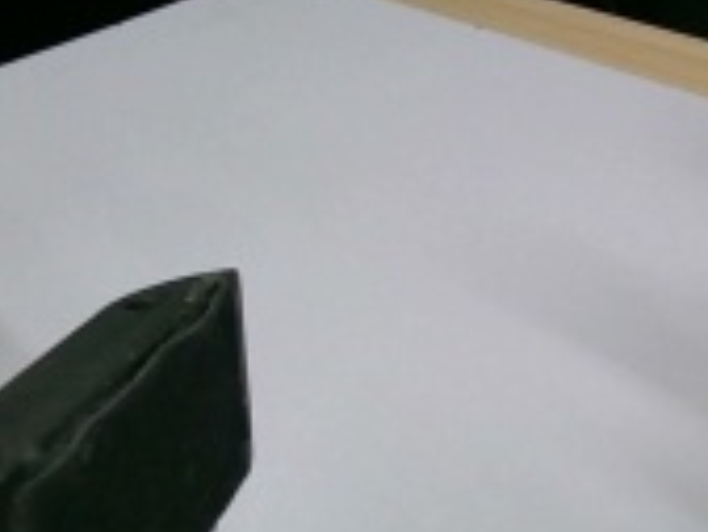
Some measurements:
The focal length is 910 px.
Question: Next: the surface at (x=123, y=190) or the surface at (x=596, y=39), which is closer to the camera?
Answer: surface at (x=123, y=190)

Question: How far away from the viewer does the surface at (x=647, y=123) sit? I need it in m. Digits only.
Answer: 0.404

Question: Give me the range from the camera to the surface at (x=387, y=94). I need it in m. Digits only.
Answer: 0.472

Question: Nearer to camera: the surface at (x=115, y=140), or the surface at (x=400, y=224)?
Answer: surface at (x=400, y=224)

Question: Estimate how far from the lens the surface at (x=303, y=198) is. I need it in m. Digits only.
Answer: 0.405

